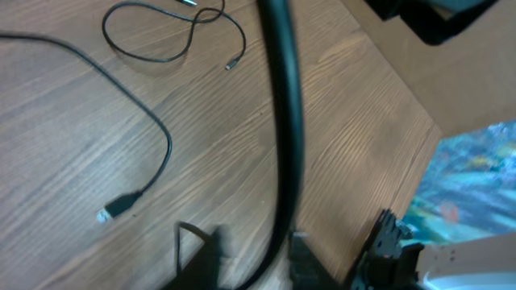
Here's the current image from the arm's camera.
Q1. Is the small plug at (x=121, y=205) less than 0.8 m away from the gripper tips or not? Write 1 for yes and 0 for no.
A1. 1

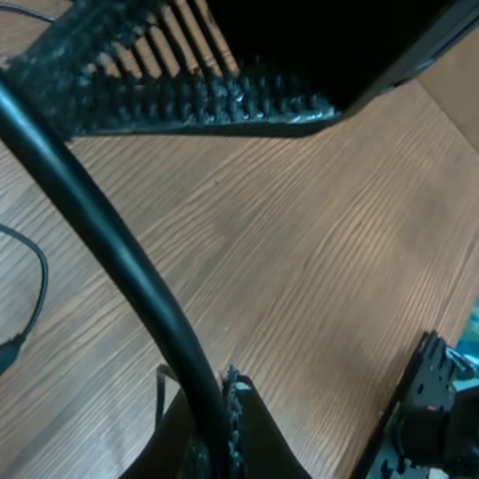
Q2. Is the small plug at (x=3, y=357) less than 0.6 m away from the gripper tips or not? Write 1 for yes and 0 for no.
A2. 1

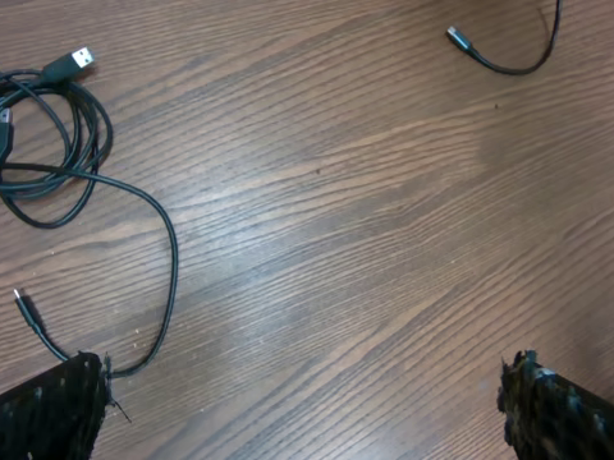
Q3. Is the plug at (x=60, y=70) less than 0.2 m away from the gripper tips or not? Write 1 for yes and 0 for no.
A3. 0

